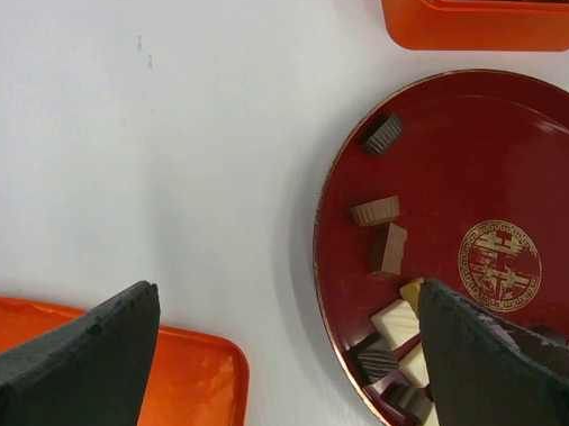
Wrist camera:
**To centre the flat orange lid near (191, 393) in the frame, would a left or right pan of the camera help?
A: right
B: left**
B: left

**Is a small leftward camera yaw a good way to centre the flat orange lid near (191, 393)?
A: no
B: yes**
B: yes

